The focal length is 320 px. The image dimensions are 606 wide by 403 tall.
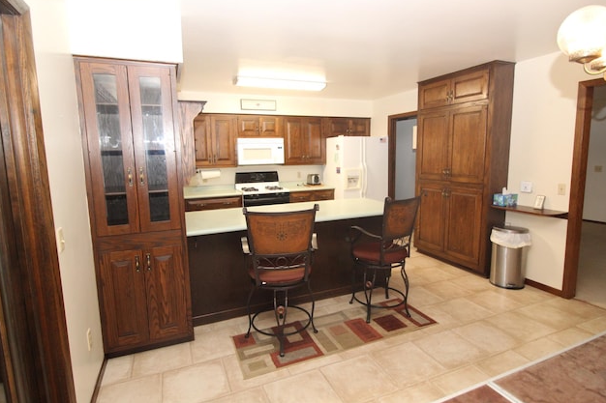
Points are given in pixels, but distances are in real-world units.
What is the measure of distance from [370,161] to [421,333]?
3409 mm

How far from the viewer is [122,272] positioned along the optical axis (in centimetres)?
235

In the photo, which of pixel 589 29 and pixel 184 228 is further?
pixel 184 228

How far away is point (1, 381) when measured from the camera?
1.26 metres

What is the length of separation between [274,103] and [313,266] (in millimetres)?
3301

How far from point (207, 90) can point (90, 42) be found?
291 cm

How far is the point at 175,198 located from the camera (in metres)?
2.41

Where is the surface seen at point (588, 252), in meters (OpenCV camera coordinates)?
(4.15, 0.75, 4.69)

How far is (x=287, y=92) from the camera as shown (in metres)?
5.18

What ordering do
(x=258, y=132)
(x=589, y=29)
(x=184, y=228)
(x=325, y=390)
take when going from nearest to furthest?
(x=589, y=29) < (x=325, y=390) < (x=184, y=228) < (x=258, y=132)

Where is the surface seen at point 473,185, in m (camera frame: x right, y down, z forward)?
(2.02, -0.19, 3.82)

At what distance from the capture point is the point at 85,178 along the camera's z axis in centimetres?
218

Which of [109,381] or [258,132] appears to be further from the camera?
[258,132]

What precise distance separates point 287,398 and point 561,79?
12.4 ft

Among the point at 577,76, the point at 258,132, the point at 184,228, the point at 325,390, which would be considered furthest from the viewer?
the point at 258,132

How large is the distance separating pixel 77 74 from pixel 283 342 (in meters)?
2.36

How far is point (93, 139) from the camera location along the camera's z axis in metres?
2.19

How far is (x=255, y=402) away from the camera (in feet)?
6.44

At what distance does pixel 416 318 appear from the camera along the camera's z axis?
9.58 feet

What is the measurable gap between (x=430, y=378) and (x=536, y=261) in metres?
2.27

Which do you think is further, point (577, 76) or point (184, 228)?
point (577, 76)

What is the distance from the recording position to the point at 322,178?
6134 millimetres

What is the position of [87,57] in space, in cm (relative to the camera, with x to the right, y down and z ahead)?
(-143, -96, 215)
